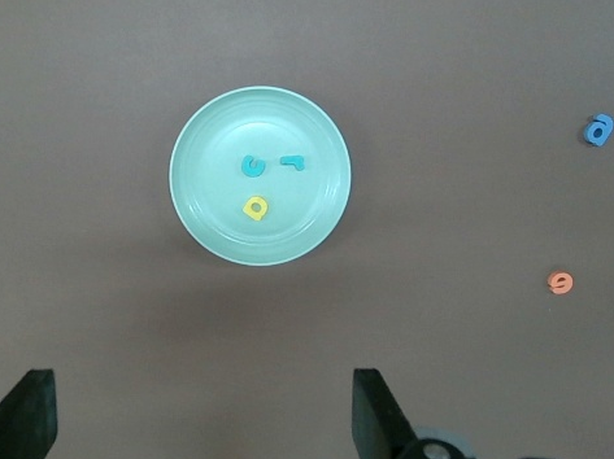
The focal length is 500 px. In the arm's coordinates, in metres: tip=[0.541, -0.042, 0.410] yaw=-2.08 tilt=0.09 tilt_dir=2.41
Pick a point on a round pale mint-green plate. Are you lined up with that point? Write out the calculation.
Round pale mint-green plate: pixel (261, 141)
Going straight down, the gripper lands at: (235, 182)
Error right in the picture ≈ 0.030 m
Error up in the picture ≈ 0.045 m
Picture right, in the arm's axes = (cos(yaw), sin(yaw)) = (cos(-2.08), sin(-2.08)) = (-0.487, -0.873)
Picture up, in the arm's axes = (-sin(yaw), cos(yaw)) = (0.873, -0.487)
Move = error right × picture right + error up × picture up = 0.030 × (-0.487, -0.873) + 0.045 × (0.873, -0.487) = (0.025, -0.048) m
New position = tip + move = (0.541, -0.042) + (0.025, -0.048) = (0.566, -0.090) m
Distance to move = √(0.025² + (-0.048)²) = 0.054 m
Lined up (within 0.02 m)? 0.054 ≥ 0.02, so no
